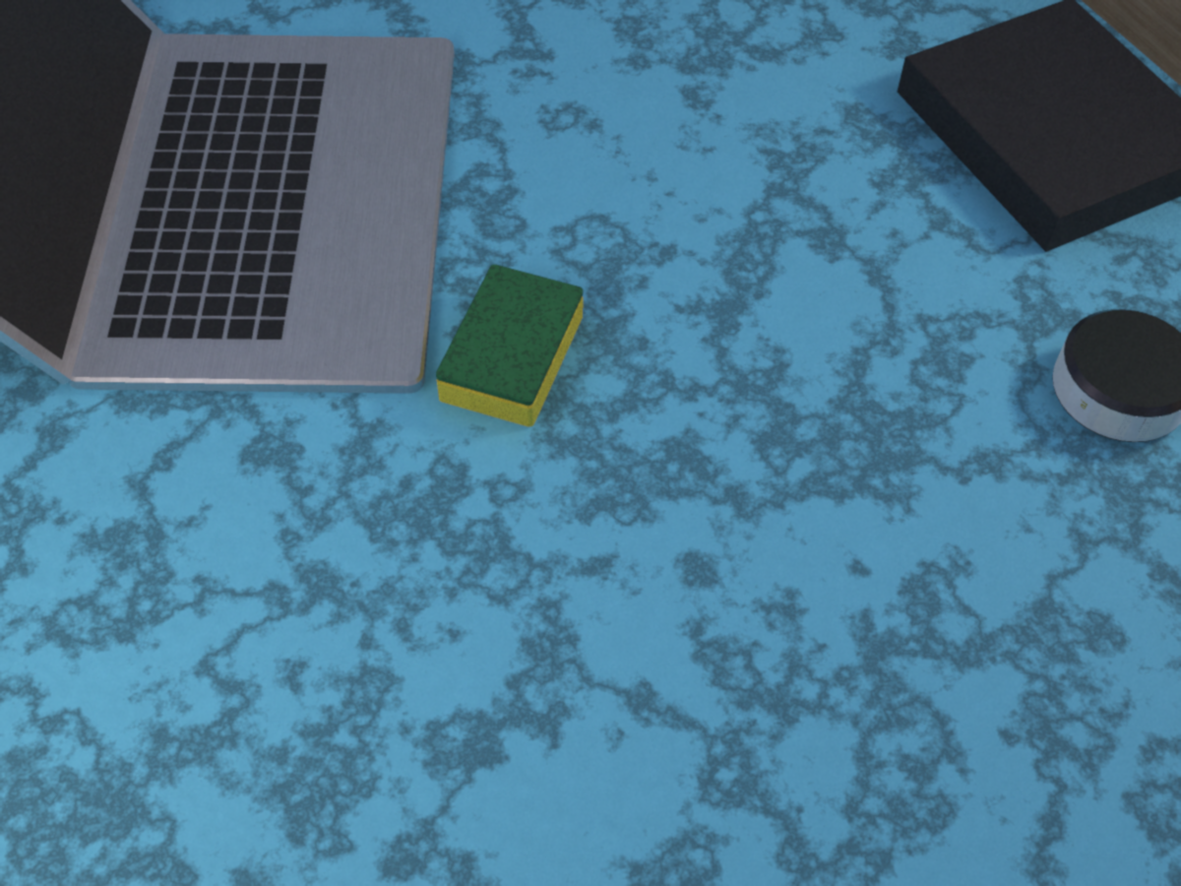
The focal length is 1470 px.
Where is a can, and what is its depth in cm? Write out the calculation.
Pixel: (1121, 375)
Endpoints: (1116, 309), (1116, 439)
Span in the image = 439 - 309 = 130 px
Actual span ~ 8.6 cm
Depth = focal length * actual span / span in the image = 1470 * 8.6 / 130 = 97.2 cm
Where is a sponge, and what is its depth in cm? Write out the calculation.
Pixel: (510, 345)
Endpoints: (461, 322), (559, 366)
Span in the image = sqrt((559 - 461)**2 + (366 - 322)**2) = 107 px
Actual span ~ 6.8 cm
Depth = focal length * actual span / span in the image = 1470 * 6.8 / 107 = 93.4 cm
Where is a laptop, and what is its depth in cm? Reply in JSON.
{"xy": [217, 203], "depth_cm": 100.5}
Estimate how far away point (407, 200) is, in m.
1.010
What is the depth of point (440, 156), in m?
1.036
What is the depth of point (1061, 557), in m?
0.865
